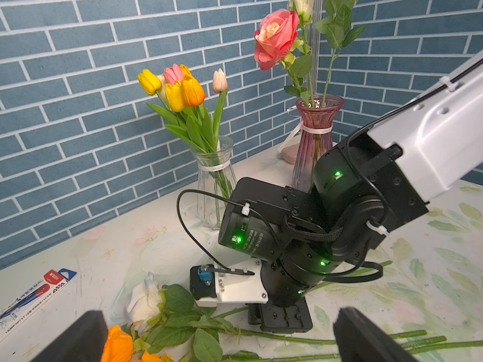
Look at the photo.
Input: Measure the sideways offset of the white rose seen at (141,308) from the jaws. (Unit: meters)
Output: Roughly 0.110 meters to the left.
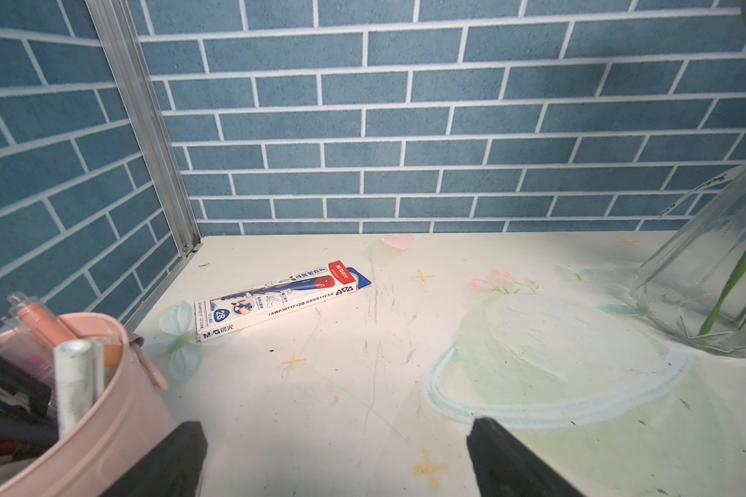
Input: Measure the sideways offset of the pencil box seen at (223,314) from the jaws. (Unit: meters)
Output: Roughly 0.121 meters to the left.
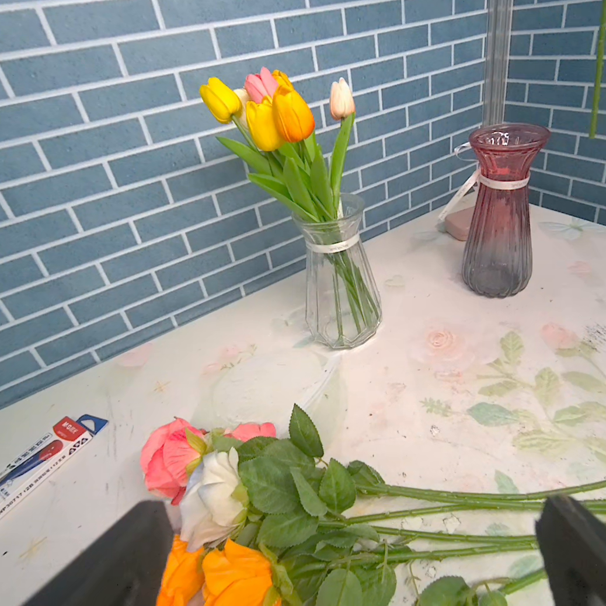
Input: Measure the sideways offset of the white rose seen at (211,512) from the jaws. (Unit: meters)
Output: Roughly 0.111 meters to the left.
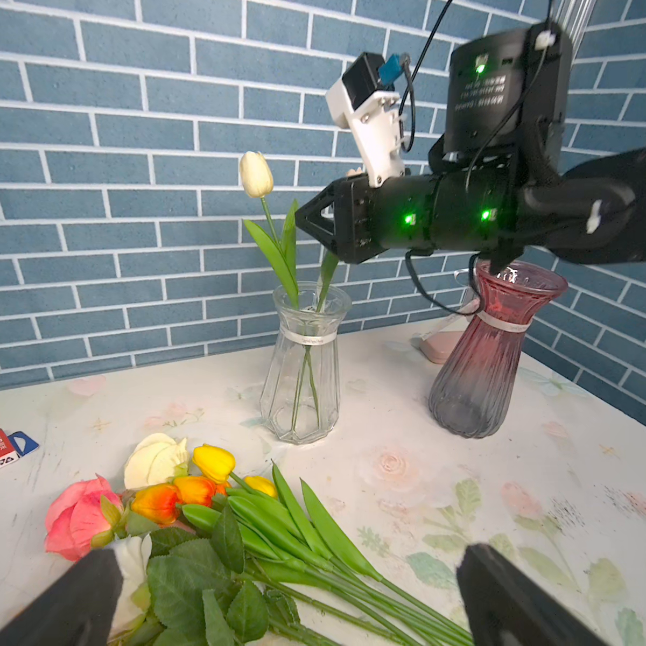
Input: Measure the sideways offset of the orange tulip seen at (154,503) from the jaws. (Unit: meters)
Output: Roughly 0.120 meters to the left.
